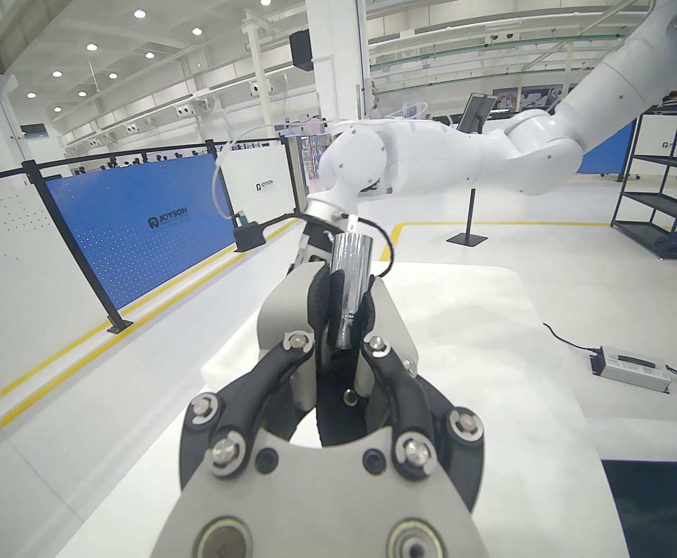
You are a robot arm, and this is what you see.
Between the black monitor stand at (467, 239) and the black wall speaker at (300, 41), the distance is 183 in.
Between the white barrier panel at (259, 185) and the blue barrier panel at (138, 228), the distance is 65 in.
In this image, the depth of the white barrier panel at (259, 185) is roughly 127 in.
